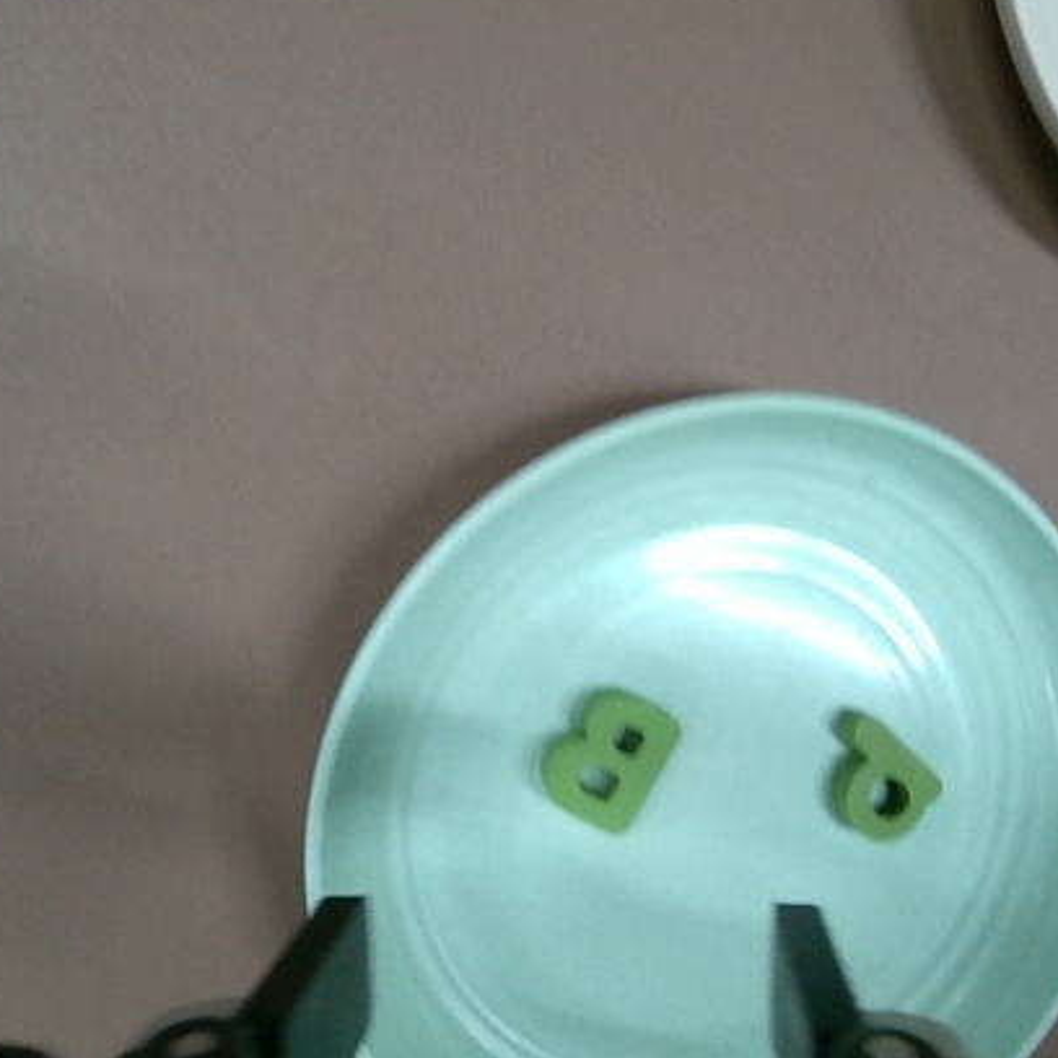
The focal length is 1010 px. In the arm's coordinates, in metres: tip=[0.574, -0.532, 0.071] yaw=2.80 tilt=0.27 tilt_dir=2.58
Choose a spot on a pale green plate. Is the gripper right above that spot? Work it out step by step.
Pale green plate: at (766, 564)
Where the gripper would land: (509, 823)
Gap right in the picture ≈ 0.062 m
Gap up in the picture ≈ 0.057 m
Picture right, in the arm's axes = (cos(yaw), sin(yaw)) = (cos(2.80), sin(2.80)) = (-0.942, 0.335)
Picture up, in the arm's axes = (-sin(yaw), cos(yaw)) = (-0.335, -0.942)
Move = gap right × picture right + gap up × picture up = 0.062 × (-0.942, 0.335) + 0.057 × (-0.335, -0.942) = (-0.077, -0.033) m
Target = tip + move = (0.574, -0.532) + (-0.077, -0.033) = (0.497, -0.565) m
Length of the move = √((-0.077)² + (-0.033)²) = 0.084 m
Lined up (within 0.02 m)? 0.084 ≥ 0.02, so no
